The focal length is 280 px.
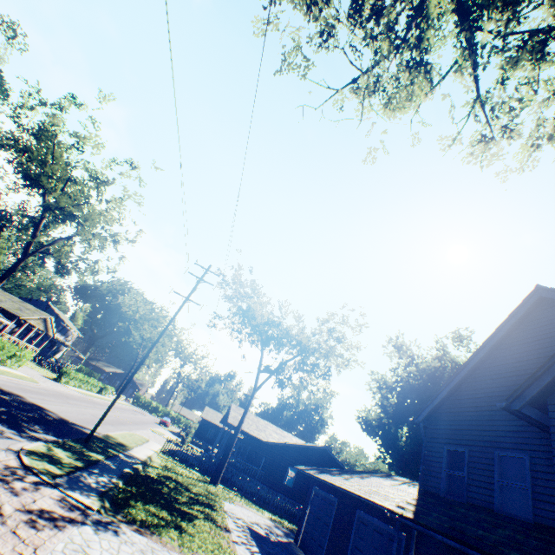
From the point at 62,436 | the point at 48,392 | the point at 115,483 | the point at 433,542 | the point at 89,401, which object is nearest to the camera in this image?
the point at 433,542

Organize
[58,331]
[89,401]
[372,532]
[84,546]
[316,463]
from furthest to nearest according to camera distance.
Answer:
1. [58,331]
2. [89,401]
3. [316,463]
4. [372,532]
5. [84,546]

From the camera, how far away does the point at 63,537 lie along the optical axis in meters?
6.03

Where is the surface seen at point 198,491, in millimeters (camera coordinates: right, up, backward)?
(-4646, -12518, -16250)

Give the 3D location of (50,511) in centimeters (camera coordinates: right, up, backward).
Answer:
(-546, -563, -669)

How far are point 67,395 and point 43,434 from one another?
19090 mm

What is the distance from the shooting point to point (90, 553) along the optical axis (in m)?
5.98

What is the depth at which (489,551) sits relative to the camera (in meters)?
6.42

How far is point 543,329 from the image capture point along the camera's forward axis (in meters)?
9.10

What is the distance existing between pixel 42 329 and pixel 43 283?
30296 millimetres

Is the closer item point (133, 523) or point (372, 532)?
point (133, 523)

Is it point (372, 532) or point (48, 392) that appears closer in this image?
point (372, 532)

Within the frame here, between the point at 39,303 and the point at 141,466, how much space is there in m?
62.1

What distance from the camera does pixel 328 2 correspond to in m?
8.80

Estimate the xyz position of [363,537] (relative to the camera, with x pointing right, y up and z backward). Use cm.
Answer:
(368, -1109, -1184)

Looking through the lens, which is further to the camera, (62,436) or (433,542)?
(62,436)

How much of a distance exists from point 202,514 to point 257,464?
22.4m

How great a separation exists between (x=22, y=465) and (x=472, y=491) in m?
13.7

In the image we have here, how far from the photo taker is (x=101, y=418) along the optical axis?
14.4 m

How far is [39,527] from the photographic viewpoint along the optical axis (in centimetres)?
591

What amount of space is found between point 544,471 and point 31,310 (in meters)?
54.4

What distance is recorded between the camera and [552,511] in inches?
264

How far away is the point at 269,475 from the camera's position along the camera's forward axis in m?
27.8
